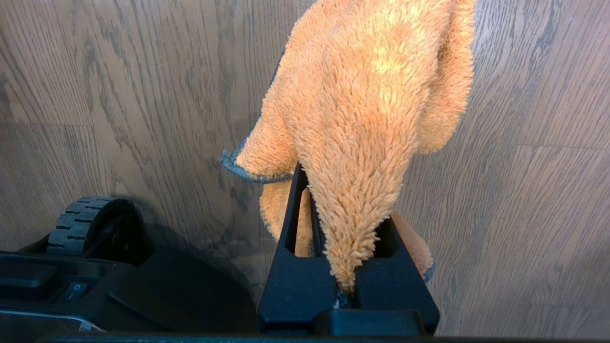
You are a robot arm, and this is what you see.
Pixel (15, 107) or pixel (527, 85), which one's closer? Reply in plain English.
Pixel (527, 85) sits closer.

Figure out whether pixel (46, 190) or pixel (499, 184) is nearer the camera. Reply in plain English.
pixel (499, 184)

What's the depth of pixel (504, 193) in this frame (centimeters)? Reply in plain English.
Pixel (504, 193) sits about 41.6cm away.

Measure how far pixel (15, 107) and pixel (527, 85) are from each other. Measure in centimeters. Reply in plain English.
~69.8cm

